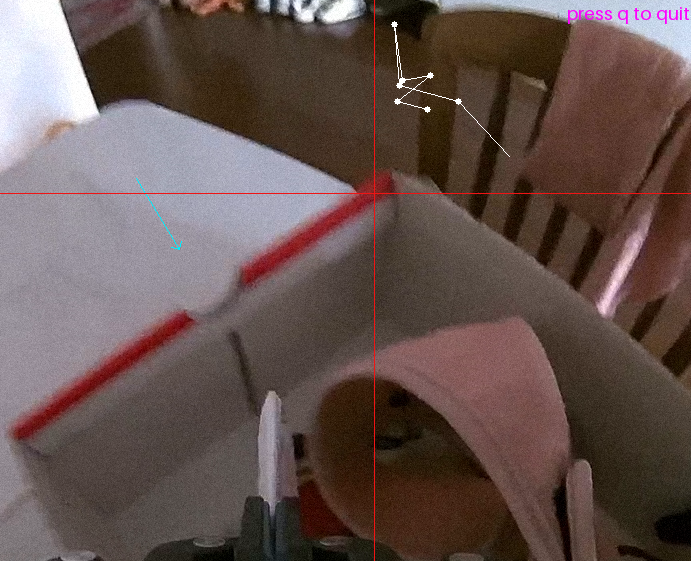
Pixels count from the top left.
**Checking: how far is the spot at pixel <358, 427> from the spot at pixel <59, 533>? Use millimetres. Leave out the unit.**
130

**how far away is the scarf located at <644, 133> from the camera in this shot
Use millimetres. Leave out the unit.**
536

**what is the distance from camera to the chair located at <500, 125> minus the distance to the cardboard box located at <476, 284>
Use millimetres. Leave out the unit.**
406

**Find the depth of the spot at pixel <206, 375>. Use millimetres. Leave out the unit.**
266

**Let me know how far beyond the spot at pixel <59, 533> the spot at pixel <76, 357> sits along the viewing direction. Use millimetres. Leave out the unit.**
172

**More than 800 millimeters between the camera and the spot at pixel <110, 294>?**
nope

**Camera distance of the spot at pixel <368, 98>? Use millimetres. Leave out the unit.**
1875

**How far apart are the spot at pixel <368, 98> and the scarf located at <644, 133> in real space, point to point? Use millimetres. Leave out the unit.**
1424

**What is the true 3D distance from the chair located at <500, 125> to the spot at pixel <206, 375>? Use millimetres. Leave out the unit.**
538

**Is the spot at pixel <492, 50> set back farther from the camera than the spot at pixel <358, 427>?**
yep

